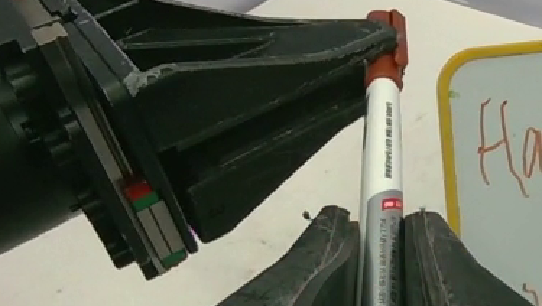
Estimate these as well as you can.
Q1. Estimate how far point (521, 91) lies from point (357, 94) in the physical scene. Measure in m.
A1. 0.149m

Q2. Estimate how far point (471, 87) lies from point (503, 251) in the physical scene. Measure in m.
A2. 0.090m

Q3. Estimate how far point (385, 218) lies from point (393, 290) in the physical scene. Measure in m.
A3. 0.022m

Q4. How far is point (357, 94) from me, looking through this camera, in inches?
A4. 7.6in

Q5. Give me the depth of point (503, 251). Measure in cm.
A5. 31.9cm

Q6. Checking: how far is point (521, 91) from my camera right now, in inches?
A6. 11.9in

